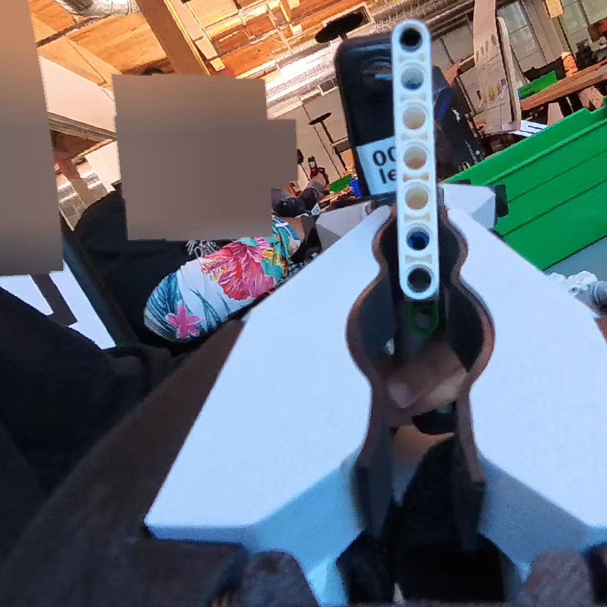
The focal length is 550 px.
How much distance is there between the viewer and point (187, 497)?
0.07 m

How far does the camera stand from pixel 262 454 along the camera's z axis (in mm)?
76

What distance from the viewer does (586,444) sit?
0.07 meters

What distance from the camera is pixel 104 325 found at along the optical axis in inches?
27.66

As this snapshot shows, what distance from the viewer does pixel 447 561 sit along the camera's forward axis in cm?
19.7

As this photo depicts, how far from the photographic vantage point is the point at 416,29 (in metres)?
0.10

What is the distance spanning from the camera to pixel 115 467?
7.9 centimetres

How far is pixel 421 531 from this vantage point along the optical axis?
8.14 inches
